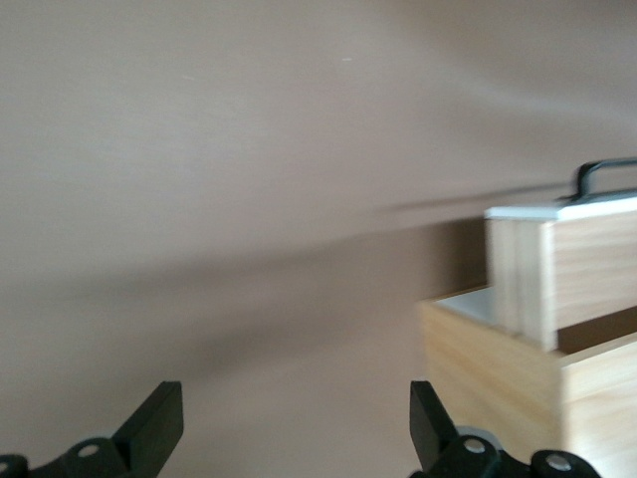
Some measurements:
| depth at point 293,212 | 42.1 cm |
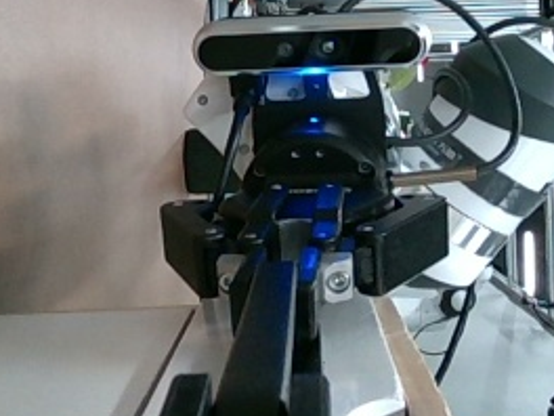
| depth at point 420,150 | 52.9 cm |
